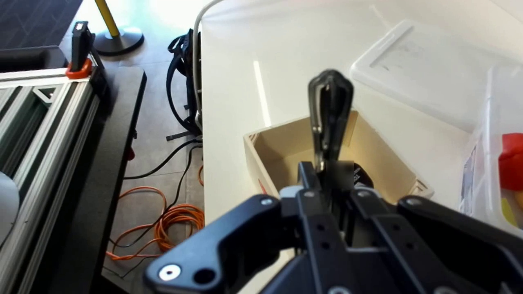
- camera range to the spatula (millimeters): 143
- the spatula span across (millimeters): 18
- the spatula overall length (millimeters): 45
